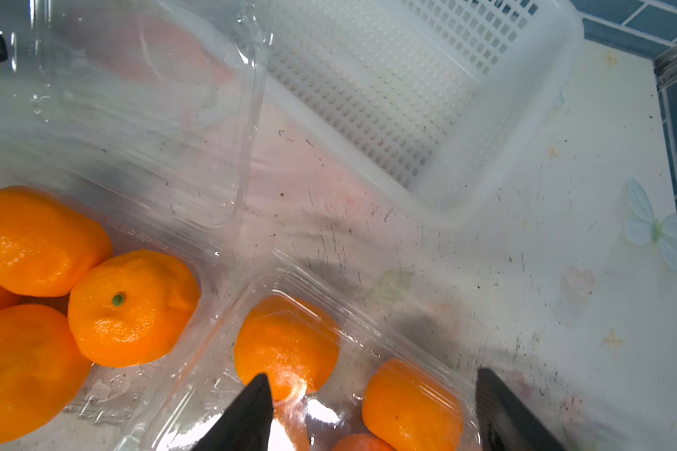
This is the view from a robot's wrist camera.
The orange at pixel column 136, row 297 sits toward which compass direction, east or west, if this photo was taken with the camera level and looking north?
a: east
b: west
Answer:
b: west
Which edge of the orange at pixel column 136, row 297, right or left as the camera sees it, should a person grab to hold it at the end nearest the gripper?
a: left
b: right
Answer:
b: right
